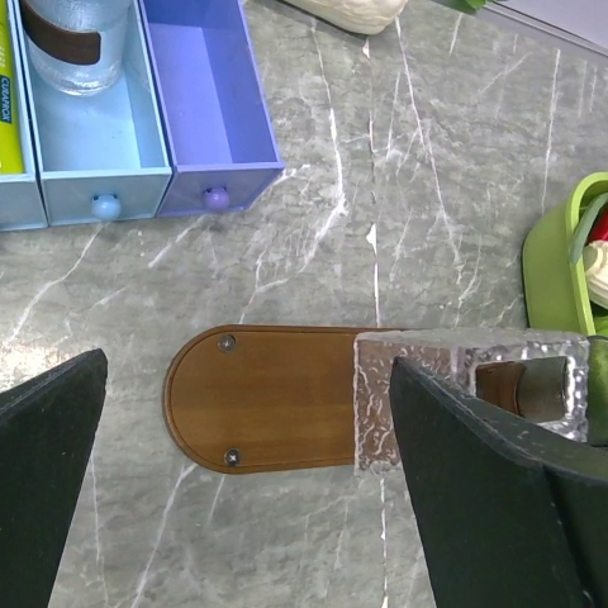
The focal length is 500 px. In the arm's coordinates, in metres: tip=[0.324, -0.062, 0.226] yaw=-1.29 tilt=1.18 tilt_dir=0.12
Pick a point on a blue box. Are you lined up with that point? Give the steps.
Blue box: at (210, 88)
Spot straight below the gripper: (144, 409)
Offset right in the image ≈ 0.032 m
Offset up in the image ≈ 0.259 m
Image right, in the arm's axes = (cos(yaw), sin(yaw)) = (cos(-1.29), sin(-1.29)) = (0.277, -0.961)
Image up, in the arm's axes = (-sin(yaw), cos(yaw)) = (0.961, 0.277)
Move = offset right × image right + offset up × image up = 0.032 × (0.277, -0.961) + 0.259 × (0.961, 0.277) = (0.258, 0.041) m
New position = tip + move = (0.324, -0.062) + (0.258, 0.041) = (0.582, -0.021) m
Length of the move = √(0.258² + 0.041²) = 0.261 m
Lined up (within 0.02 m)? 0.261 ≥ 0.02, so no
